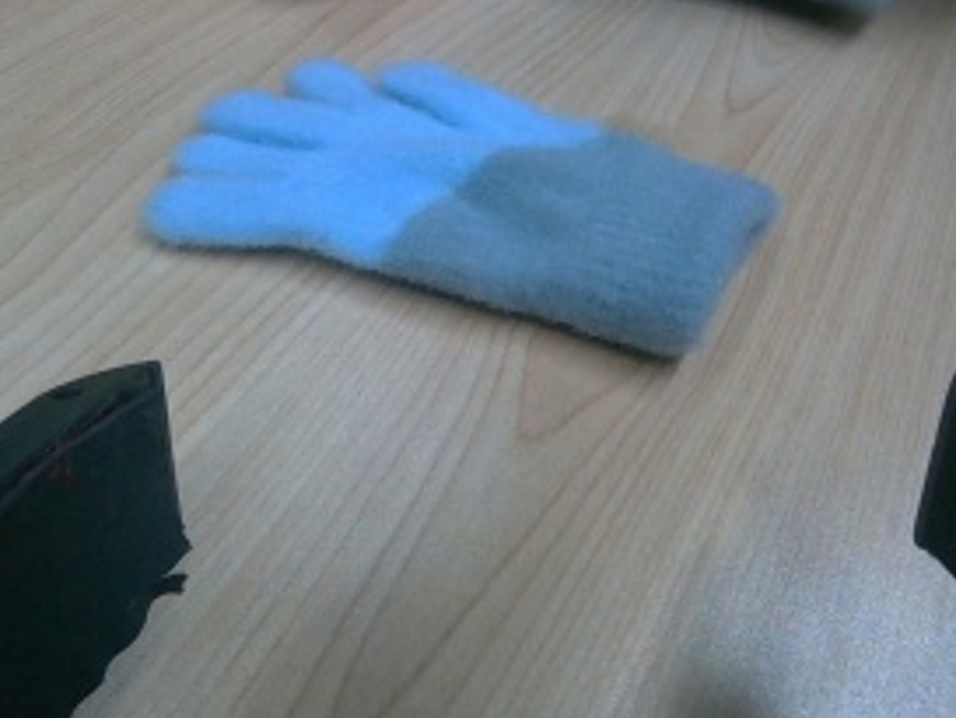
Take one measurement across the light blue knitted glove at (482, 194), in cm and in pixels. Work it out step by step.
Real size ≈ 13.0 cm
Opposite edges: (205, 131), (744, 255)
Apparent size = √((744 - 205)² + (255 - 131)²) = 553 px
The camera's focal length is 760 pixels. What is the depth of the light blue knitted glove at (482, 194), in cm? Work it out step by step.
Distance = focal length · real size / apparent size = 760 · 13.0 / 553 = 17.9 cm
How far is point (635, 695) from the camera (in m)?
0.112
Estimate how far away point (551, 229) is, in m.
0.156
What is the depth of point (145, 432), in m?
0.076
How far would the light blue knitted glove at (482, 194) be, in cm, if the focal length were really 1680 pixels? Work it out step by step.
Distance = focal length · real size / apparent size = 1680 · 13.0 / 553 = 39.5 cm
